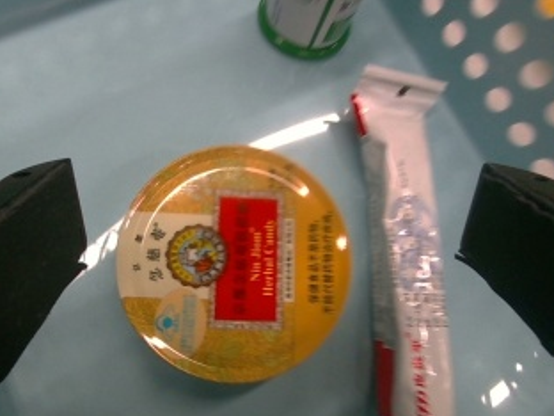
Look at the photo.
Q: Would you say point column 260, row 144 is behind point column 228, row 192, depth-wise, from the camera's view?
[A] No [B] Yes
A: [B] Yes
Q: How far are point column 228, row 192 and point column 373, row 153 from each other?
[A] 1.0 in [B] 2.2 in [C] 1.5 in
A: [B] 2.2 in
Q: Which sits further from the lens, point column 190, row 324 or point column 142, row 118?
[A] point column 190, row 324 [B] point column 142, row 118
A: [B] point column 142, row 118
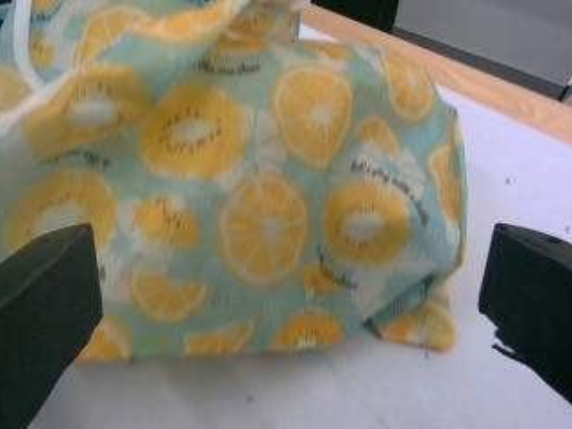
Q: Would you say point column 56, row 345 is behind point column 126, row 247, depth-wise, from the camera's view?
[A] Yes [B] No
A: [B] No
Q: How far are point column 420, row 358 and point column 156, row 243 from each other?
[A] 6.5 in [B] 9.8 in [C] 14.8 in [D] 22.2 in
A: [A] 6.5 in
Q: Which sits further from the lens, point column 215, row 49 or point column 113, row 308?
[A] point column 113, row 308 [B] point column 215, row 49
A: [B] point column 215, row 49
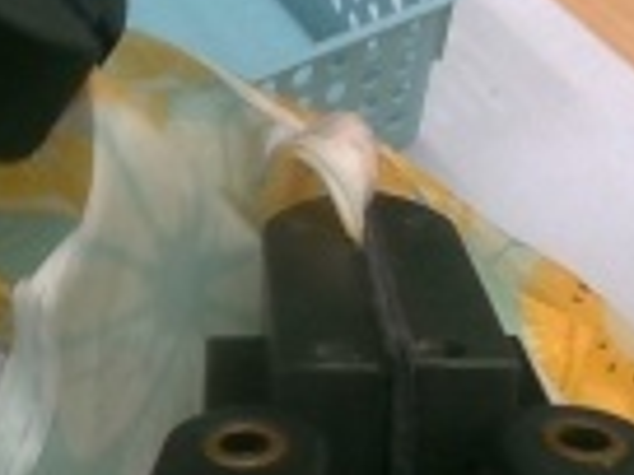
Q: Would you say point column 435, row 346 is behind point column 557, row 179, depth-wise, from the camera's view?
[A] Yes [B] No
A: [B] No
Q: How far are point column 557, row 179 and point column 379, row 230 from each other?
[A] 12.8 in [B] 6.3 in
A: [A] 12.8 in
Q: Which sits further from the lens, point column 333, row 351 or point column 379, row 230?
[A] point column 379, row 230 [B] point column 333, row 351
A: [A] point column 379, row 230
